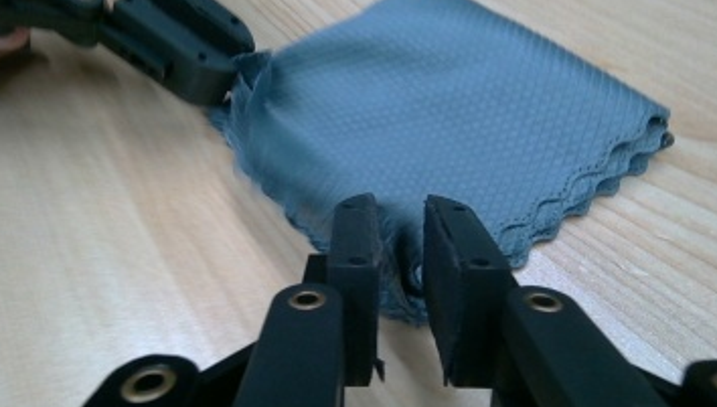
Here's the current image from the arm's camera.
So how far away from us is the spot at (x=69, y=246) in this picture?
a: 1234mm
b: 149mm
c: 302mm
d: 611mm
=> b
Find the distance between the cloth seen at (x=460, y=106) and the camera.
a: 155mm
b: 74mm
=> a
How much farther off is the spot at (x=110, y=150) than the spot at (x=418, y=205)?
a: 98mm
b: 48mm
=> b
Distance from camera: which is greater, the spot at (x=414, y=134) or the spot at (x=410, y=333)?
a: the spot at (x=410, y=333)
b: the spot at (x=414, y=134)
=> b
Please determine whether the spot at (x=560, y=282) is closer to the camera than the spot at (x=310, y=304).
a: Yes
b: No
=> b
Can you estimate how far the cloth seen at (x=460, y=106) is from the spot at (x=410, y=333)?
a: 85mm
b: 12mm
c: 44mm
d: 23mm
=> a
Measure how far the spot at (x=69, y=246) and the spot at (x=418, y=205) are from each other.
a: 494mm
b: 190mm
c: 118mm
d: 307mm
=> c
